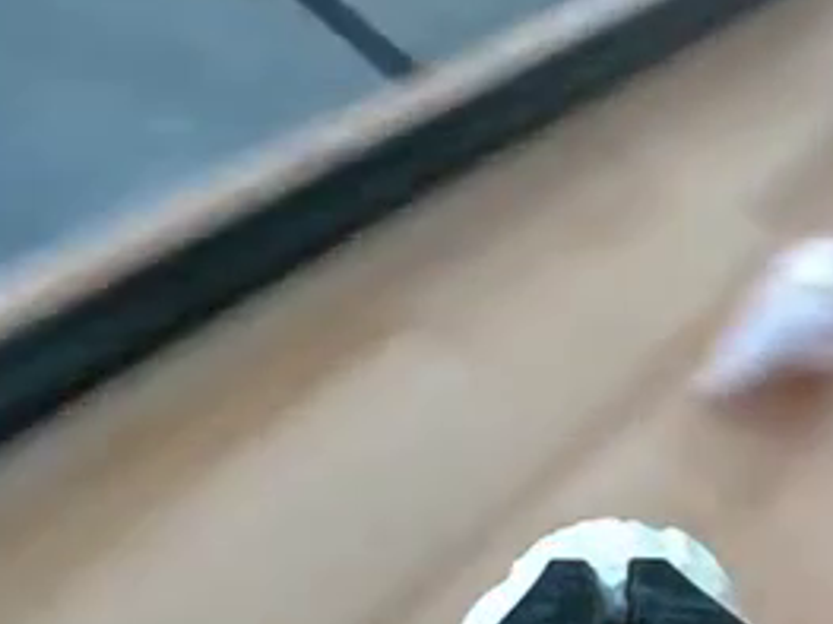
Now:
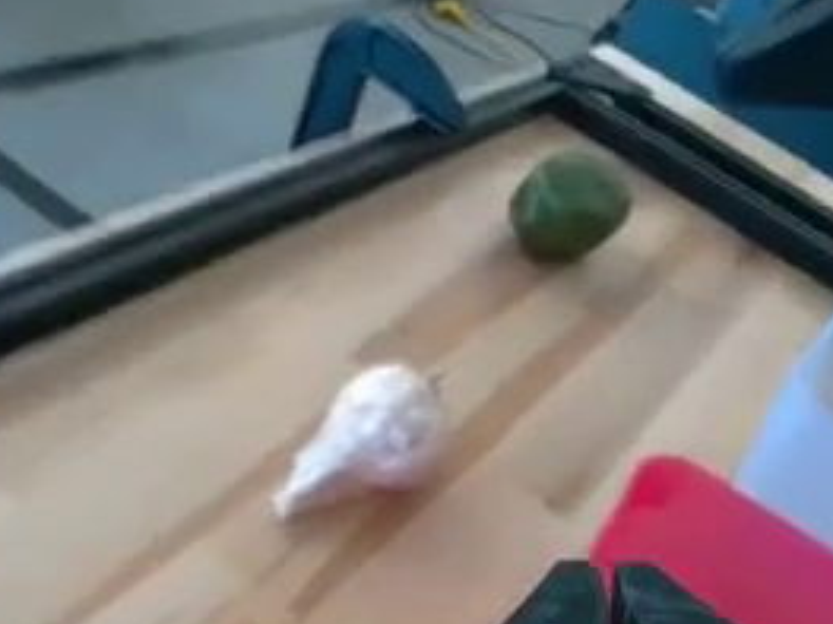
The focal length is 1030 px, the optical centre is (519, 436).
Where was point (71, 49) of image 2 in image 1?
out of view
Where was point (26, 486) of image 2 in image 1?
[465, 351]
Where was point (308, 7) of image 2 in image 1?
out of view
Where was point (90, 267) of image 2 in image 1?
[501, 103]
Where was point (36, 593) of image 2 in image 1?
[489, 472]
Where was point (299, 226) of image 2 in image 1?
[687, 55]
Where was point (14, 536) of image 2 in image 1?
[461, 407]
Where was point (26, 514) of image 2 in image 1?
[470, 383]
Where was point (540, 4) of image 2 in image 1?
out of view
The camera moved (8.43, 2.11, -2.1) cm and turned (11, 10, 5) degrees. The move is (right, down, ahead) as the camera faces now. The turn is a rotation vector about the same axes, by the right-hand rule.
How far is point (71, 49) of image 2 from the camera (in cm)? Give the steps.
In image 1: out of view, so can't triangulate
Estimated depth ≈ 226.0 cm
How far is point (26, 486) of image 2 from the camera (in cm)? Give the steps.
In image 1: (465, 351)
Lens distortion: small
With the camera's turn undone = (465, 351) rotated by (-11, -10, -5) degrees = (282, 563)
Disparity in x = 282 − 26 = 256 px
Pixels from centre = 282 − 519 = -237 px
Depth = (focal length × move right − pixels from centre × move ahead) / disparity = (1030 × 8.43 − (-237) × (-2.1)) / 256 = (8682.9 − 497.7) / 256 = 8185.2 / 256 = 32.0 cm
